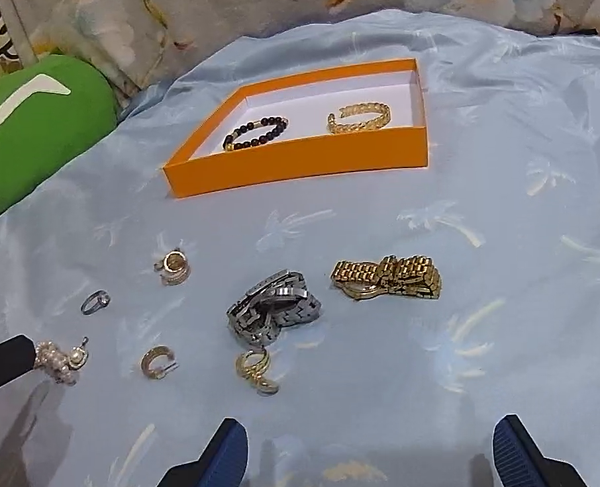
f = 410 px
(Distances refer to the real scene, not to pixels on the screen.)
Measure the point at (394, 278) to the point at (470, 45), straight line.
Roughly 0.365m
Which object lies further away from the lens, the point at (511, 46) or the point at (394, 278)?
The point at (511, 46)
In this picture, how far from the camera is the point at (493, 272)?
Roughly 0.181m
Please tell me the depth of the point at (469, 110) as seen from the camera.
Roughly 0.344m
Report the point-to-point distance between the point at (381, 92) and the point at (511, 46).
Roughly 0.164m
